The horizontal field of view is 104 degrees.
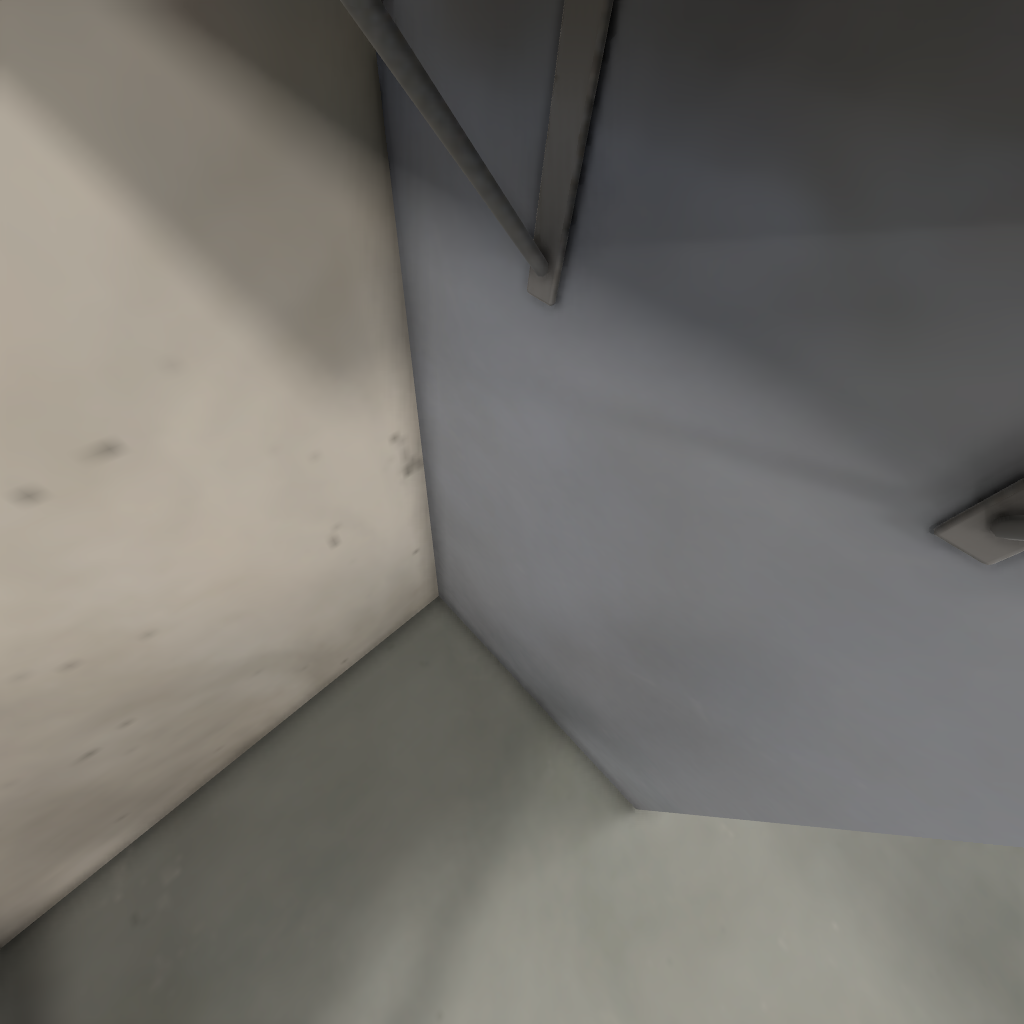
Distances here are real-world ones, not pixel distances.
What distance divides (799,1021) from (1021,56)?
1.123 m

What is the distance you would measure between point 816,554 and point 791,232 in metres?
0.168

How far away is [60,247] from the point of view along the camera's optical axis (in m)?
0.218

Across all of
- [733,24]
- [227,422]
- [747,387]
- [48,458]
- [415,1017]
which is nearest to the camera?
[733,24]

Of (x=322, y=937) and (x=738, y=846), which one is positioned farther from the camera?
(x=738, y=846)

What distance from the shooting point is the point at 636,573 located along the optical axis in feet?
1.197

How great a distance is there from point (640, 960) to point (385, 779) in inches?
20.42

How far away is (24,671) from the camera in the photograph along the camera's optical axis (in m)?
0.353

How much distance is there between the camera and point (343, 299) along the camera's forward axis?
1.140 feet

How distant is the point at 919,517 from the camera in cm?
18.7

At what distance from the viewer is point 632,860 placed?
2.386 feet

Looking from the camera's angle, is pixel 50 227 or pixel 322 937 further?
pixel 322 937

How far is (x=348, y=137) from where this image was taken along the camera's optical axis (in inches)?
10.95

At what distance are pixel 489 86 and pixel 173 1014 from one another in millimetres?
1132

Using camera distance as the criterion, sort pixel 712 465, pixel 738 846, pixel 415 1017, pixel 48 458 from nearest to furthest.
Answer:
pixel 712 465 < pixel 48 458 < pixel 415 1017 < pixel 738 846

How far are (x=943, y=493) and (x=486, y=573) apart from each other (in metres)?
0.539

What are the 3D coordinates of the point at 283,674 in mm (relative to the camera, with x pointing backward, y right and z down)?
(-681, -392, 279)

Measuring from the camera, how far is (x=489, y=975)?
628 mm

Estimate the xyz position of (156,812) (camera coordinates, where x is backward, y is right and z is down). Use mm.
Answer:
(-668, -598, 506)

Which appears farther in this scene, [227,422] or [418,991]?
[418,991]

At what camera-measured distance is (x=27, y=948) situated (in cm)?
59.5

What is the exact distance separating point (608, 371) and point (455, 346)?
17.1cm

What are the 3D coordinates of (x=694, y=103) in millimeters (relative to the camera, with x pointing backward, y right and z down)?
(-164, 76, -169)
